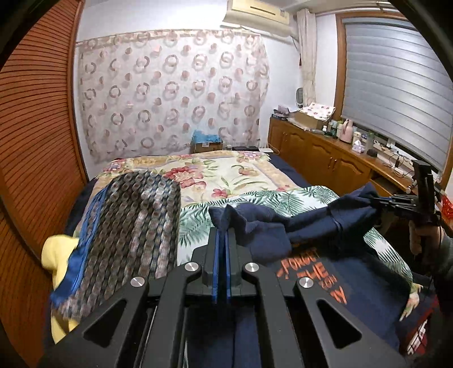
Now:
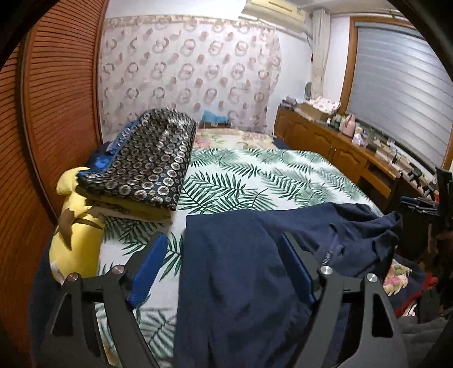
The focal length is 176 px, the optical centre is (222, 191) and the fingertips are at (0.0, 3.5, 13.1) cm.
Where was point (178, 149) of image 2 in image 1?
[158, 252]
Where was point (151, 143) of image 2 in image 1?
[124, 240]
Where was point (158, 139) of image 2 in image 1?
[132, 231]
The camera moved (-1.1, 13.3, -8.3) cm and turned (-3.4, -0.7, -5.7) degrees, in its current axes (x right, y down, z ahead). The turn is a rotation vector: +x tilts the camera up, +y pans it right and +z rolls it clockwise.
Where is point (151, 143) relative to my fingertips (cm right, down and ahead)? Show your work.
Same point in image 1: (124, 240)
Lens distortion: too large to triangulate
Depth by eye ≈ 30.0 cm
Right of the camera ≈ -13.1 cm
Down from the camera ≈ -8.8 cm
Offset = (right, down, depth) - fingertips = (-13.1, -8.8, 30.0) - (0.0, 3.5, 13.1) = (-13.1, -12.3, 16.9) cm
Is that point where the fingertips would close? no
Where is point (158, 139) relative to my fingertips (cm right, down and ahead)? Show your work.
Same point in image 1: (132, 231)
Lens distortion: too large to triangulate
Depth by eye ≈ 31.3 cm
Right of the camera ≈ -12.2 cm
Down from the camera ≈ -10.0 cm
Offset = (right, down, depth) - fingertips = (-12.2, -10.0, 31.3) - (0.0, 3.5, 13.1) = (-12.2, -13.5, 18.2) cm
Is that point where the fingertips would close? no
